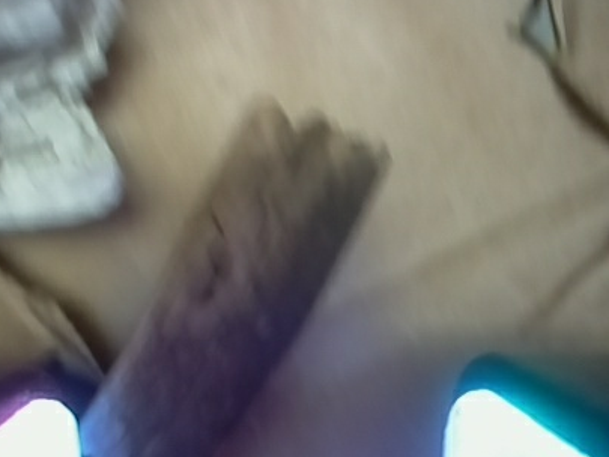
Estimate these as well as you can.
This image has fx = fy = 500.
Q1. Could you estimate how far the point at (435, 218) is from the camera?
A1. About 8.4 cm

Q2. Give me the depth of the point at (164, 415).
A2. About 6.7 cm

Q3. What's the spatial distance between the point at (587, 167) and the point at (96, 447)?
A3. About 9.1 cm

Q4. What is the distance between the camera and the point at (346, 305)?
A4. About 8.1 cm

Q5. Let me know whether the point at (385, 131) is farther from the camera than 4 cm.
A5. Yes

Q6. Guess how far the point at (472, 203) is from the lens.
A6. About 8.5 cm

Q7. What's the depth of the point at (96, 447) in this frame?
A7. About 6.6 cm

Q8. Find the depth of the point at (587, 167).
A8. About 8.9 cm

